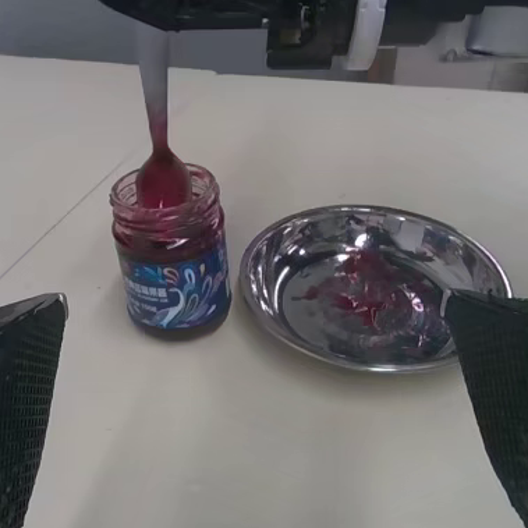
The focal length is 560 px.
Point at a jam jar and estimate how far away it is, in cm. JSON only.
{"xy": [173, 248], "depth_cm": 24.9}
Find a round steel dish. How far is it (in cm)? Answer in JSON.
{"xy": [348, 283], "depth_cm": 31.2}
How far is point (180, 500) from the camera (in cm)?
22.0
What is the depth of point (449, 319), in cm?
10.4
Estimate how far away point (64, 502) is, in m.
0.22
